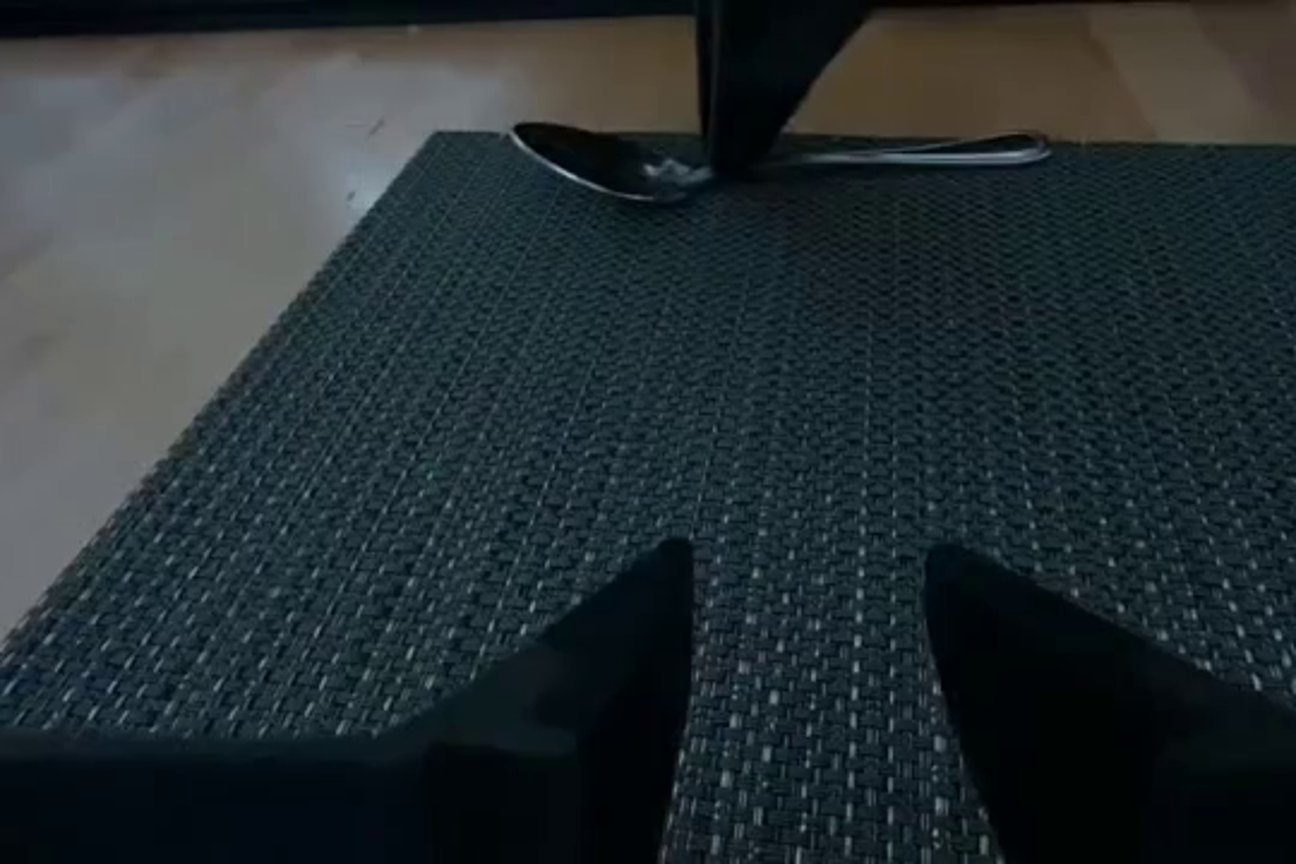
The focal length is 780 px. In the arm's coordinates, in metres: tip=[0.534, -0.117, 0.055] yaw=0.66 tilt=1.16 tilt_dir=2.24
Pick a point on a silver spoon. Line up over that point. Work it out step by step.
Silver spoon: at (615, 166)
Going straight down, the gripper lands at: (797, 733)
Offset right in the picture ≈ -0.054 m
Offset up in the picture ≈ 0.195 m
Picture right, in the arm's axes = (cos(yaw), sin(yaw)) = (cos(0.66), sin(0.66)) = (0.790, 0.613)
Picture up, in the arm's axes = (-sin(yaw), cos(yaw)) = (-0.613, 0.790)
Move = offset right × picture right + offset up × picture up = -0.054 × (0.790, 0.613) + 0.195 × (-0.613, 0.790) = (-0.162, 0.121) m
Goal = tip + move = (0.534, -0.117) + (-0.162, 0.121) = (0.372, 0.004) m
Distance to move = √((-0.162)² + 0.121²) = 0.202 m
Lined up to begin with (within 0.02 m)? 0.202 ≥ 0.02, so no
